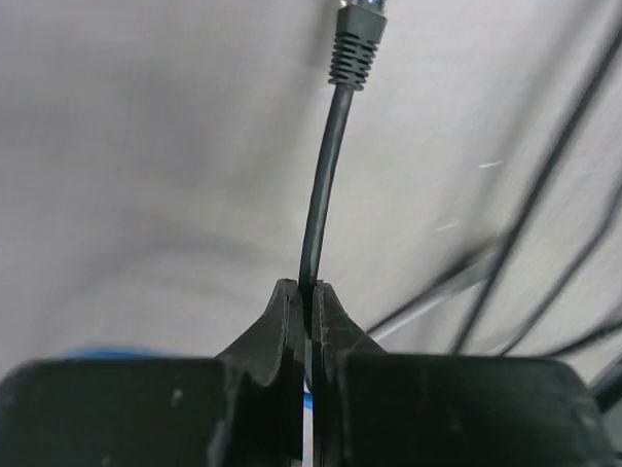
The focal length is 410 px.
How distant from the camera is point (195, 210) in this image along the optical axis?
0.599ft

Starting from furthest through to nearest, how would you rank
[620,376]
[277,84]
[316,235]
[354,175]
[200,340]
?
[620,376]
[200,340]
[354,175]
[277,84]
[316,235]

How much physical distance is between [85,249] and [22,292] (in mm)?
42

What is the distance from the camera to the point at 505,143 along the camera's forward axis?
0.596 ft

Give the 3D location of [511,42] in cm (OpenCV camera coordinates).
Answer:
(8.0, -7.6, 16.0)

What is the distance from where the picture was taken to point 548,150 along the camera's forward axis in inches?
7.31

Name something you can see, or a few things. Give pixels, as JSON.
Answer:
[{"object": "thin black cable", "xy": [323, 185]}]

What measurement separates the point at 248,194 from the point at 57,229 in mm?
87

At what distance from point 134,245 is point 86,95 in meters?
0.068

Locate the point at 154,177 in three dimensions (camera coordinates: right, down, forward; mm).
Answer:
(-67, -24, 173)

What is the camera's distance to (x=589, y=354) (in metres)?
0.265

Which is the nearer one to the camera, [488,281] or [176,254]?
[176,254]

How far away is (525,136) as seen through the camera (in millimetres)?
181

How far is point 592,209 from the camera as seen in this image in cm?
20.5

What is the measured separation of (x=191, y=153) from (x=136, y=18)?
0.170 ft

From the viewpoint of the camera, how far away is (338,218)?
7.57 inches

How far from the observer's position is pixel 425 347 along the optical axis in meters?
0.244

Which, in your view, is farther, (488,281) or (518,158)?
(488,281)
